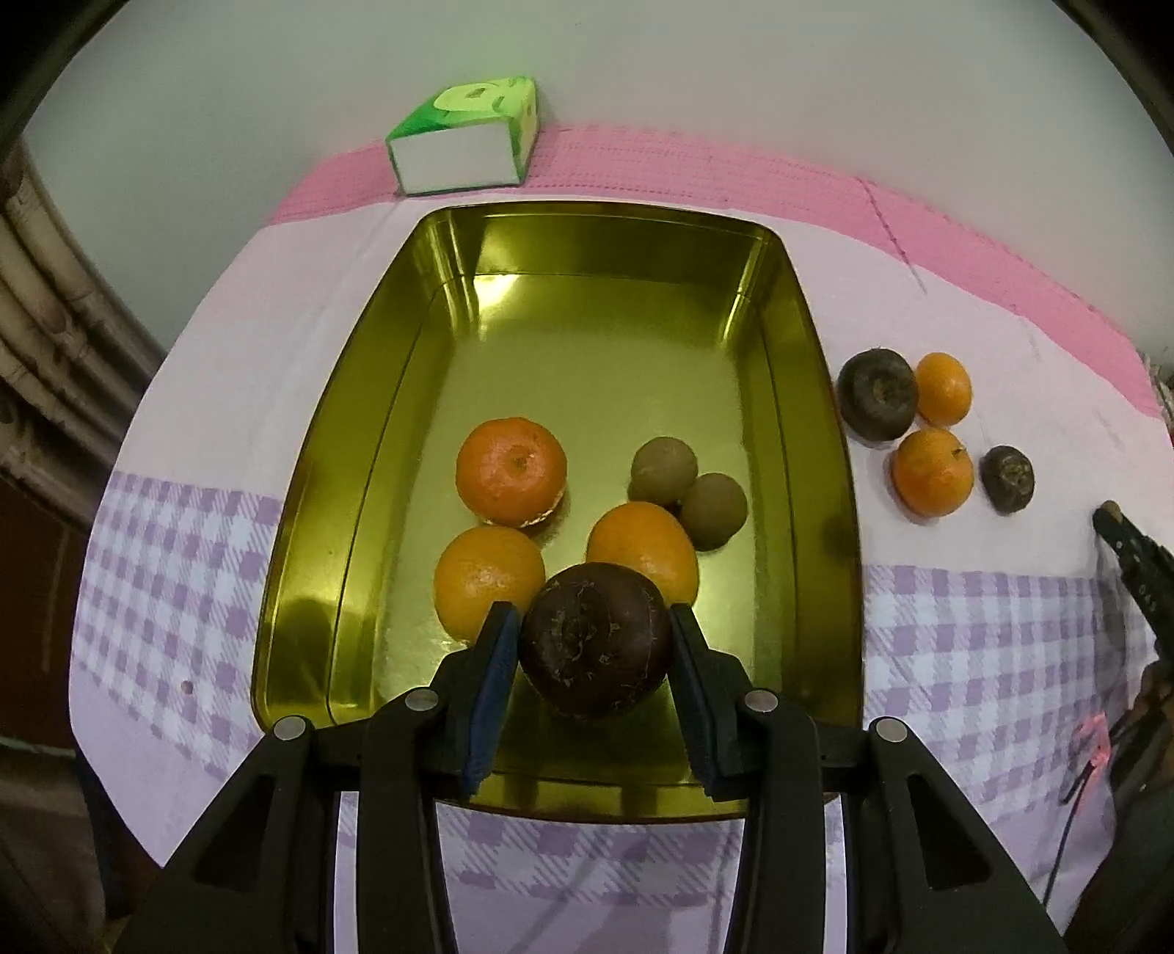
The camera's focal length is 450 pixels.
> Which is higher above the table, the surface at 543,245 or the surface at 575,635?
the surface at 575,635
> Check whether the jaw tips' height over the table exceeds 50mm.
no
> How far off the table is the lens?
approximately 157mm
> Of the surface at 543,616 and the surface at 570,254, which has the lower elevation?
the surface at 570,254
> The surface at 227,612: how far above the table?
approximately 0mm
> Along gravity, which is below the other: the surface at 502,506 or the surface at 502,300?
the surface at 502,300
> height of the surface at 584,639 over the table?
approximately 50mm
